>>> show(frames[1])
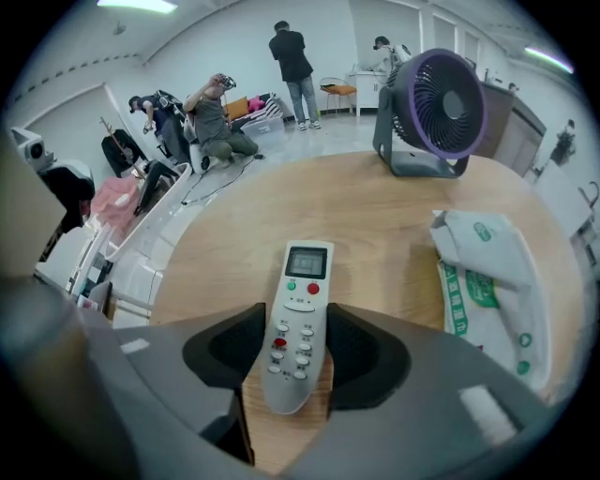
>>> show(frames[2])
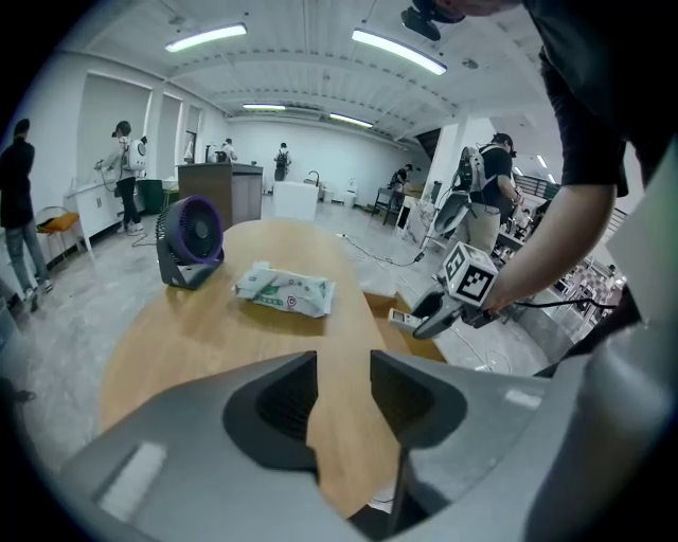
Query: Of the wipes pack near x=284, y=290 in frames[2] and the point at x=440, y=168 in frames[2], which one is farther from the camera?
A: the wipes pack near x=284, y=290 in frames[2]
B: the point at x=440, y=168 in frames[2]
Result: B
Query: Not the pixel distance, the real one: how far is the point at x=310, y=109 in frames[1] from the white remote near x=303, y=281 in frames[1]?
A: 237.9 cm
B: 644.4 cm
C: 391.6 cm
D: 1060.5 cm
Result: A
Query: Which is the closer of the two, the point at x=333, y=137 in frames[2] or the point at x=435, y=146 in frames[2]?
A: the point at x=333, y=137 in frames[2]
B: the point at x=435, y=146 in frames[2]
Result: B
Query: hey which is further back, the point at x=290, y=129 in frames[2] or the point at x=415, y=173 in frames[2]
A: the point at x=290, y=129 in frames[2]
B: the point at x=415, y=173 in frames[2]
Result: B
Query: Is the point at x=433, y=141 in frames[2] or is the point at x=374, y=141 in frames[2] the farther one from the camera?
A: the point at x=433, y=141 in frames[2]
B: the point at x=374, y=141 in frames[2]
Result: B
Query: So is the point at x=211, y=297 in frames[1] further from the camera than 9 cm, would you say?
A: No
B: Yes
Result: B
